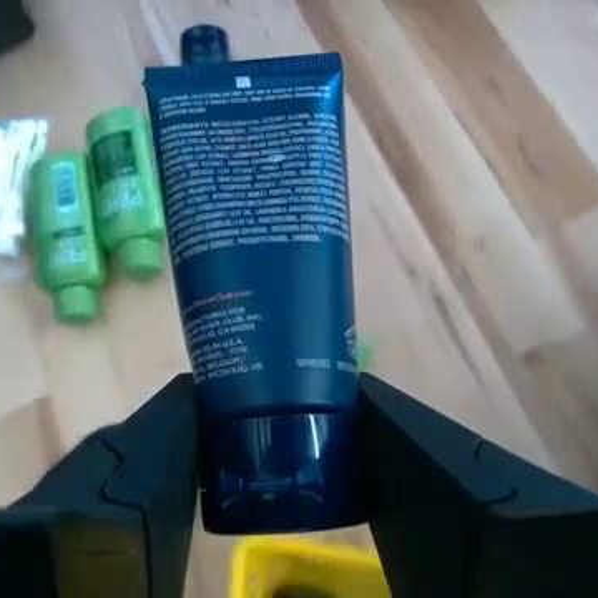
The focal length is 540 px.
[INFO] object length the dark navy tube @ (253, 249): 3.2 inches
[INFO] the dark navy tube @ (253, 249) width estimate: 1.2 inches
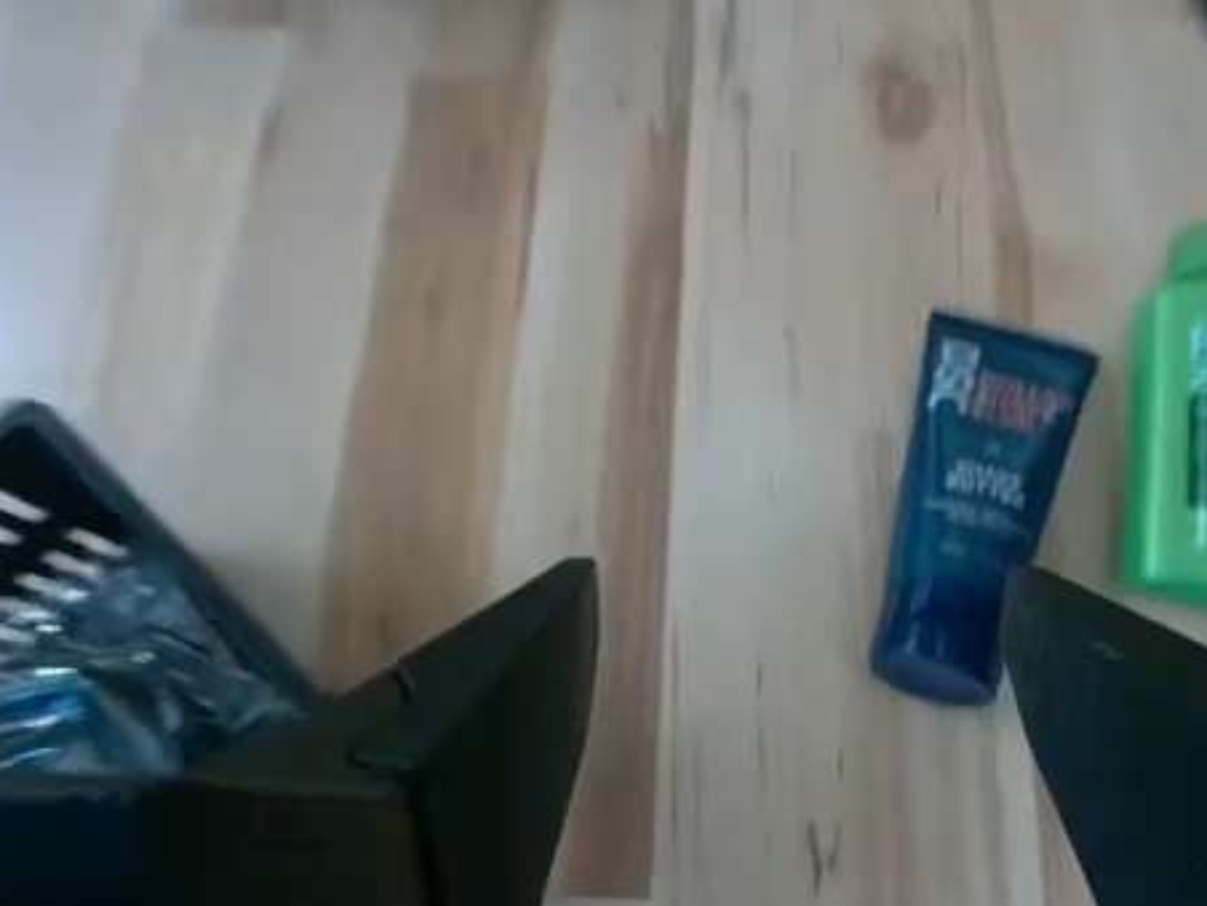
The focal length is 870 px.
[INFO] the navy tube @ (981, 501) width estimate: 1.4 inches
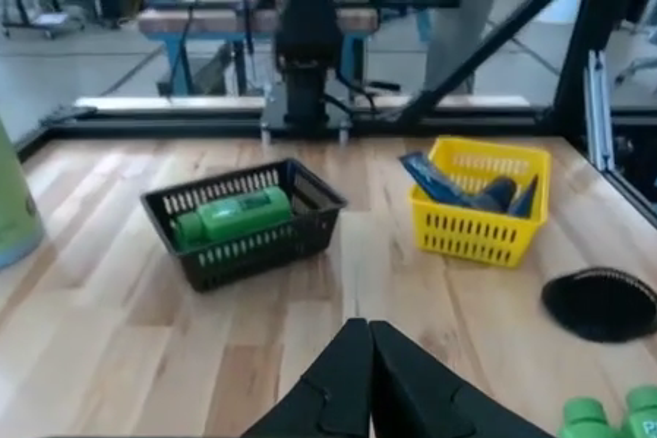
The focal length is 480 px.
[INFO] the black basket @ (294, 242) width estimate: 6.2 inches
